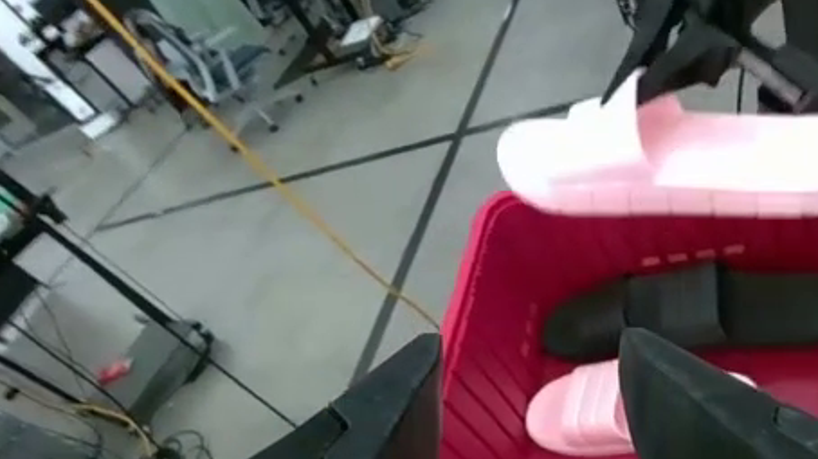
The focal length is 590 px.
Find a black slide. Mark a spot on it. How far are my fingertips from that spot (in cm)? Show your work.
Where the fingertips would meet: pixel (527, 349), depth ≈ 11.0 cm
Black slide: pixel (710, 305), depth ≈ 61.3 cm
Forward = object depth − fingertip depth = 61.3 − 11.0 = 50.3 cm
Right of the fingertips ≈ 24.0 cm
Down from the fingertips ≈ 4.2 cm
Distance = √(forward² + right² + down²) = √(50.3² + 24.0² + 4.2²) = 55.9 cm
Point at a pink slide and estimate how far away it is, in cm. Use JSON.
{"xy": [622, 159], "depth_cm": 35.9}
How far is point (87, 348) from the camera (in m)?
3.251
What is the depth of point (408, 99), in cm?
367.9
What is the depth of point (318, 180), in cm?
348.1
